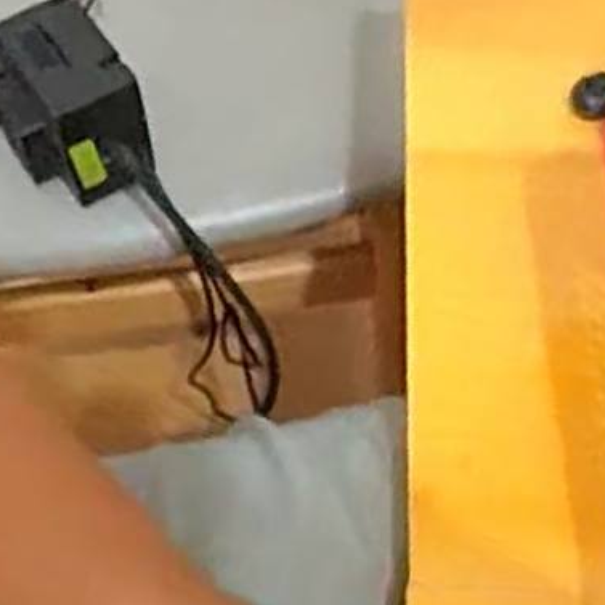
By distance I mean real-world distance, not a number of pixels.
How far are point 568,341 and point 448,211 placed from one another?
0.067 meters

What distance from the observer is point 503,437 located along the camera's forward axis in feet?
1.195

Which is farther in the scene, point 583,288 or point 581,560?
point 583,288

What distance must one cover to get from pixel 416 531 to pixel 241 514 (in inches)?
2.44

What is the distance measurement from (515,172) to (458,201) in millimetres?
26

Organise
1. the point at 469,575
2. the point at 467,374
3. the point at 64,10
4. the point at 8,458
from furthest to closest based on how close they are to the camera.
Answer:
the point at 64,10, the point at 467,374, the point at 469,575, the point at 8,458

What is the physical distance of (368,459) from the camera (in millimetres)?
389

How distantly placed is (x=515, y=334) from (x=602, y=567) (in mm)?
83

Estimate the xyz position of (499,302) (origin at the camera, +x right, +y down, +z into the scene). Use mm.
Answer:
(69, 0, 393)

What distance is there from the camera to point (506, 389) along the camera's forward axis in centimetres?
37.3

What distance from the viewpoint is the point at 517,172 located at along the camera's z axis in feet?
1.385

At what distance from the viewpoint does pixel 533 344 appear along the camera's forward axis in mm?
382

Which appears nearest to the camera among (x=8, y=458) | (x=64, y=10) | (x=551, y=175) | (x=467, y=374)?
(x=8, y=458)

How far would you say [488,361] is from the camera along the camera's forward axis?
37.9 cm

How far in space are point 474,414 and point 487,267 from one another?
0.196 ft

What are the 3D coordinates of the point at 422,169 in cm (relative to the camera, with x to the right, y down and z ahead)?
(4.6, -5.1, 42.6)

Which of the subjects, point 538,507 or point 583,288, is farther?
point 583,288

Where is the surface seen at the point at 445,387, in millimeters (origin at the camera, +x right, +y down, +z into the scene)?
(48, 28, 375)

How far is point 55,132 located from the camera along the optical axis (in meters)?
0.524

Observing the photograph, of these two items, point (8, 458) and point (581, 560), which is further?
point (581, 560)

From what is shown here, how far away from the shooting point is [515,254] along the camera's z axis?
40.4cm

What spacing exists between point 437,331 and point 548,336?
3.8cm

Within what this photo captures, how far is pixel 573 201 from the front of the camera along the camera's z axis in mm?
413
